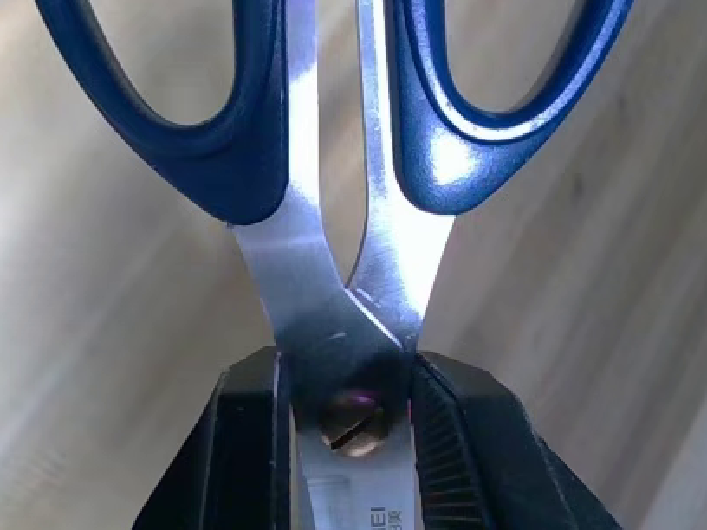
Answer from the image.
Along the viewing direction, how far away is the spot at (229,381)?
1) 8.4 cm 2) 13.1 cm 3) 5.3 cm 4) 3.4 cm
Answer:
1) 8.4 cm
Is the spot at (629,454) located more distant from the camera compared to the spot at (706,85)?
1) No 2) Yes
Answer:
1) No
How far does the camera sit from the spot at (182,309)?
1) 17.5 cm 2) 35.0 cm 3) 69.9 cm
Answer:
1) 17.5 cm
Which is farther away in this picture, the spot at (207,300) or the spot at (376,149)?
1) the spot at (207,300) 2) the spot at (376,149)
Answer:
1) the spot at (207,300)
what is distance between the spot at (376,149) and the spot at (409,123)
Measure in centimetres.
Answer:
0.5 cm
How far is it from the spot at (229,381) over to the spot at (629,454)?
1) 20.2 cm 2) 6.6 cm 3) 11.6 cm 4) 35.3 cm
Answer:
3) 11.6 cm
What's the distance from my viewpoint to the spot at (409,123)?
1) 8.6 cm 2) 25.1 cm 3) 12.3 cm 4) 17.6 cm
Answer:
1) 8.6 cm
